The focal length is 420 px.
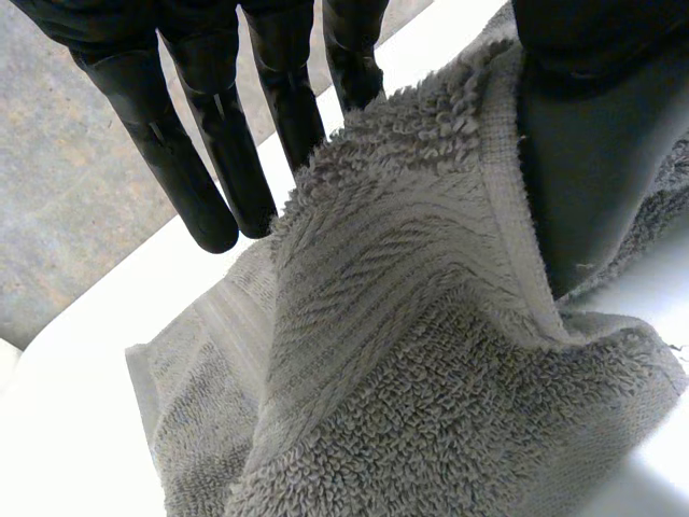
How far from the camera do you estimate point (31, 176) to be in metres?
0.557

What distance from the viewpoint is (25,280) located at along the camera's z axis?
59.2 centimetres

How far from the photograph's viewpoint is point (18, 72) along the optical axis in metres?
0.517

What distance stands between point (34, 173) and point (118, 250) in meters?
0.144

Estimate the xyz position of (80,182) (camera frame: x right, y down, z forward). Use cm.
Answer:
(-36.9, -11.1, 58.3)

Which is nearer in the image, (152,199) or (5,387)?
(5,387)

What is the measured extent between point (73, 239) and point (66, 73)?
0.222 metres

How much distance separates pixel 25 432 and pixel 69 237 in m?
0.306

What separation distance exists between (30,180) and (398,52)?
0.534 m

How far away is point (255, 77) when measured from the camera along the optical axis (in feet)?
2.097

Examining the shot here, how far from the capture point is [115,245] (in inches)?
24.76

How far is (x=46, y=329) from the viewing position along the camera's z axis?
0.597m

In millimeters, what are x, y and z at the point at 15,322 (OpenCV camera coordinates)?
(-476, 87, 604)

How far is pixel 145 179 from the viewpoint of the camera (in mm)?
619

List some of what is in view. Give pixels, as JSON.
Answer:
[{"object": "cloth", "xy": [408, 357]}]

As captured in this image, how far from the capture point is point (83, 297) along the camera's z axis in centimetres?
61.1
